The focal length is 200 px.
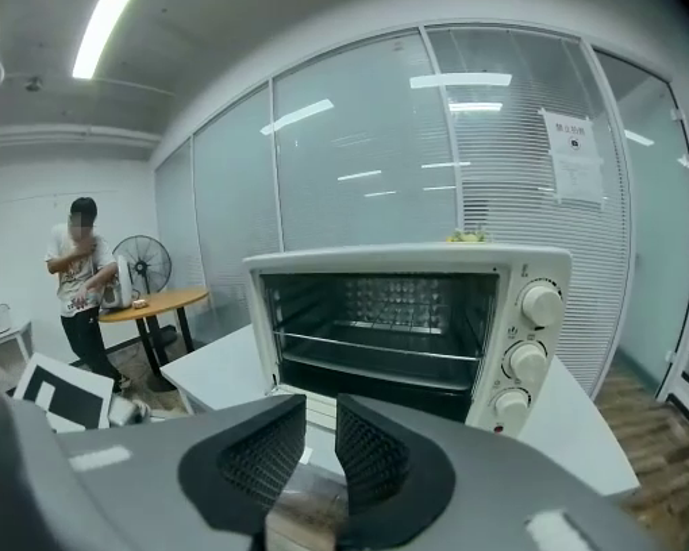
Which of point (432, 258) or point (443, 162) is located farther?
point (443, 162)

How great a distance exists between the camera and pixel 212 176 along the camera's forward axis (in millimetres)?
1574

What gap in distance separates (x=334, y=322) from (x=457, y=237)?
2.079ft

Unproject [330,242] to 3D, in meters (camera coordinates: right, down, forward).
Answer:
(-0.086, -0.207, 1.269)

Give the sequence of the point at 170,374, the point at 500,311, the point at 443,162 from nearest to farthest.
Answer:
the point at 500,311, the point at 170,374, the point at 443,162

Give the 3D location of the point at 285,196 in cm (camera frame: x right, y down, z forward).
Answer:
(-39.2, -55.0, 133.2)

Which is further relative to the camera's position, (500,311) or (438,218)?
(438,218)

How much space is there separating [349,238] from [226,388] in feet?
3.343

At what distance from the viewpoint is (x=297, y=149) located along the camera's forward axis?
124.0 centimetres

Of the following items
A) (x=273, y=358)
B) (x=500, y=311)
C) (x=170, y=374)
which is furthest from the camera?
(x=170, y=374)

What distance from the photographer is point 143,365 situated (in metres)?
1.441

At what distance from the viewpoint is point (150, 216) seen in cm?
207.3

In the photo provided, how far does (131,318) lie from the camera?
0.925 metres

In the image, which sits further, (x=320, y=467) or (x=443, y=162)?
(x=443, y=162)

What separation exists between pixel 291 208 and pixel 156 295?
1610mm

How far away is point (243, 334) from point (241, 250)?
114.5cm

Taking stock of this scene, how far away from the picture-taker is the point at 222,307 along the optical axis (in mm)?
1814

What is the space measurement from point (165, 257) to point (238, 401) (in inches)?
112.21

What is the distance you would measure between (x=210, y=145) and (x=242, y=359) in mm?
2078

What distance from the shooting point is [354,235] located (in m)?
1.205

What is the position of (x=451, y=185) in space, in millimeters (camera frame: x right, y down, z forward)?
(546, -457, 962)

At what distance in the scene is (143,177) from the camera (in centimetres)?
196.0

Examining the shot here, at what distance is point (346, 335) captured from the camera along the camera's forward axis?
458 mm
